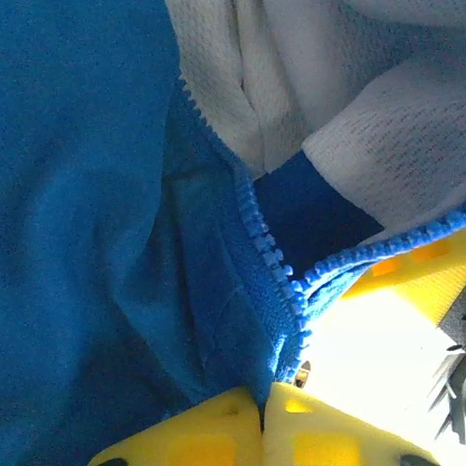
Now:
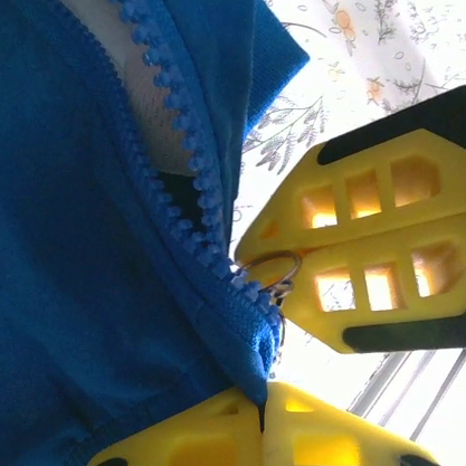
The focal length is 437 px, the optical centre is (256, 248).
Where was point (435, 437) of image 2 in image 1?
out of view
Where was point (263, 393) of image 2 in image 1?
on the gripper
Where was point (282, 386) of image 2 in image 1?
on the gripper
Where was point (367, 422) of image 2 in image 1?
on the gripper
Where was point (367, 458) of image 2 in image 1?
on the gripper
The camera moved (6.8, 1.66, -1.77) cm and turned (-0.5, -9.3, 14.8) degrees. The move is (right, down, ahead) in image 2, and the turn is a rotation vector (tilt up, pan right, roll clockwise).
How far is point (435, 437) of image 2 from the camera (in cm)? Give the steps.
In image 1: out of view, so can't triangulate
Depth by eye ≈ 29.0 cm
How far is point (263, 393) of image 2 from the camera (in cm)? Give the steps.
In image 1: it moves with the camera, so can't triangulate
Depth by eye ≈ 8.4 cm
